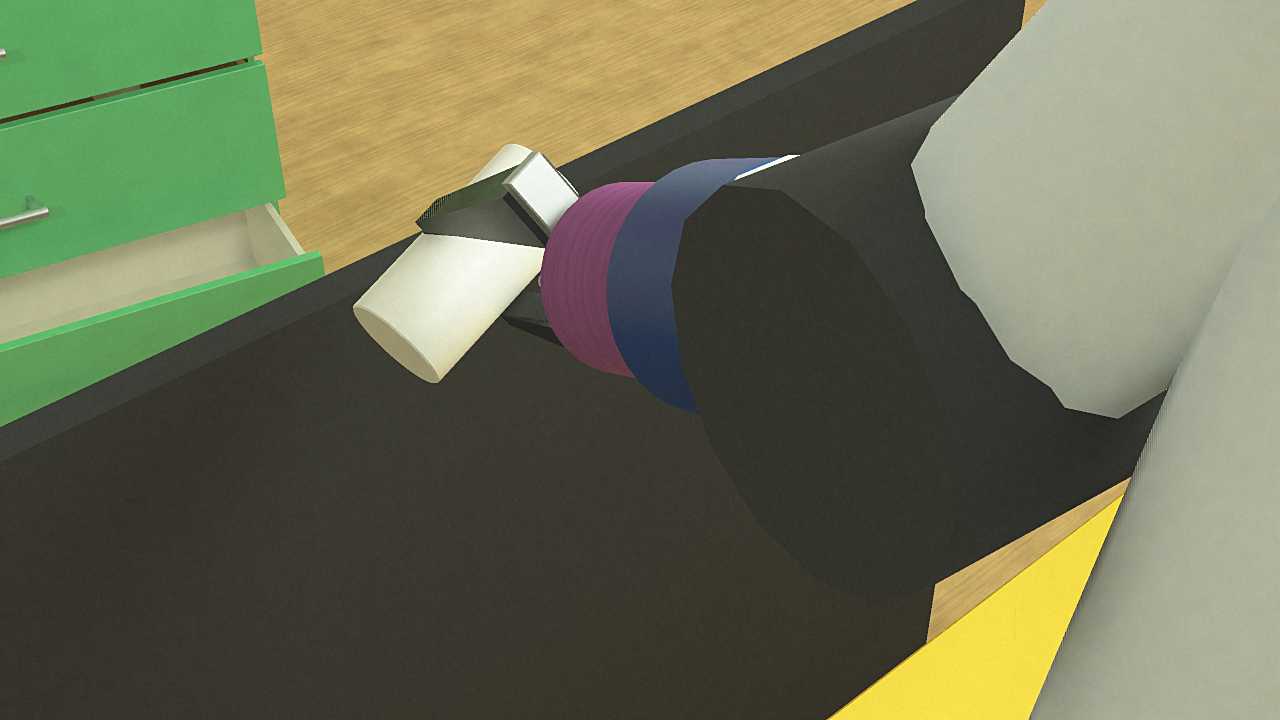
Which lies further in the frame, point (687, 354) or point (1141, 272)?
point (687, 354)

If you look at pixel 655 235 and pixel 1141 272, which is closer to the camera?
pixel 1141 272

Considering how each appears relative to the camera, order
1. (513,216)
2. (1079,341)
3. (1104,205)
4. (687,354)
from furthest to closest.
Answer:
(513,216) > (687,354) > (1079,341) > (1104,205)

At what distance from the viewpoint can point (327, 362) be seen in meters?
0.766

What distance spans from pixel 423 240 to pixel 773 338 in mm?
275

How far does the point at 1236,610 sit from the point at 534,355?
600 millimetres

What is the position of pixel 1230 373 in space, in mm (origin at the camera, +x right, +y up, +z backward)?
(96, -2, -272)

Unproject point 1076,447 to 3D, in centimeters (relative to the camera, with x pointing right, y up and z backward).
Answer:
(8.7, -1.7, -33.3)

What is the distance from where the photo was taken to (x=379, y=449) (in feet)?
2.684

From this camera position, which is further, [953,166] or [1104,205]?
[953,166]

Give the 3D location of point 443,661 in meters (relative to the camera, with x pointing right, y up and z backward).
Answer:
(-0.110, -0.168, -0.938)

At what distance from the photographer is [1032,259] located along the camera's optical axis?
0.298m

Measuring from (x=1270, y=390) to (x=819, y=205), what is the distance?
0.095 metres

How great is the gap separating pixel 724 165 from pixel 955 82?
603 mm

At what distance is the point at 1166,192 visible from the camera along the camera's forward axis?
0.267 metres

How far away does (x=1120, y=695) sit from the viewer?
12.72 inches

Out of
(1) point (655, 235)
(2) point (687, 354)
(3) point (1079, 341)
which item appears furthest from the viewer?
(1) point (655, 235)

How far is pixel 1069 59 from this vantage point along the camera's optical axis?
0.911 ft

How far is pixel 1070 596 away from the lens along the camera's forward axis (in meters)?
0.878

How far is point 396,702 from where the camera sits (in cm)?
92.6

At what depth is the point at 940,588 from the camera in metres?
1.772

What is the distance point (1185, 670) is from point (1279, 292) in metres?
0.082

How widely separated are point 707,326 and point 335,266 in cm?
190.4
